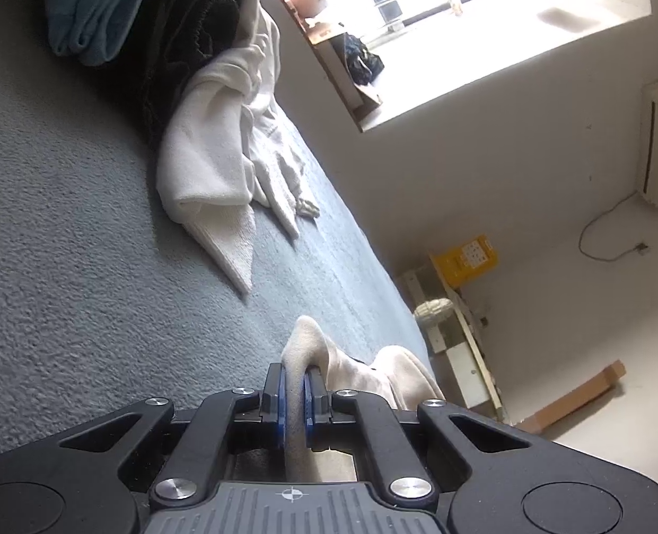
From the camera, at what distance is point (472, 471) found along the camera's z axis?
0.214ft

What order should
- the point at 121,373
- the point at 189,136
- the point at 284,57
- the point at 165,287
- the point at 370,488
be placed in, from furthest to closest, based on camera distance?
the point at 284,57
the point at 189,136
the point at 165,287
the point at 121,373
the point at 370,488

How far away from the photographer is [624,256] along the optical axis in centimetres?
182.9

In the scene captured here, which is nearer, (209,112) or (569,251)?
(209,112)

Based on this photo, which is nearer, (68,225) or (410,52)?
(68,225)

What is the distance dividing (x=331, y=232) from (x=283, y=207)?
0.207m

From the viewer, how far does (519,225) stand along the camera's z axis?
6.269 ft

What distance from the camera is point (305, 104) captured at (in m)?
1.302

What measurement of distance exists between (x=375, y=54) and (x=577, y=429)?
2.020 metres

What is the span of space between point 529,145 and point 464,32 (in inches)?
25.13

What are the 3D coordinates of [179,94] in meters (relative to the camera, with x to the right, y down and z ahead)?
(-0.069, -0.083, 0.166)

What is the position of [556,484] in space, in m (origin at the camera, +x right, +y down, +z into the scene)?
(0.043, 0.039, 0.056)

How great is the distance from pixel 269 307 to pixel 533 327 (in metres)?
2.030

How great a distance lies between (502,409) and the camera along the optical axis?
153.7 centimetres

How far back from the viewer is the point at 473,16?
1.669 metres

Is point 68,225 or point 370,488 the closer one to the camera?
point 370,488

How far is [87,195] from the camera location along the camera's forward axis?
0.108 metres

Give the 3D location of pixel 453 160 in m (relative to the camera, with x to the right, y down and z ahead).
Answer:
(0.525, -0.447, 1.569)

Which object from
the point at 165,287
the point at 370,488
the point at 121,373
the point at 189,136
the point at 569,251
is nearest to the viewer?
the point at 370,488

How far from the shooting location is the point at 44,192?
0.090m

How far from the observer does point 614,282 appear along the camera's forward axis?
1.791m

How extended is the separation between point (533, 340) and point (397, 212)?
3.267 ft

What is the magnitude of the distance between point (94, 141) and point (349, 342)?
0.820 feet
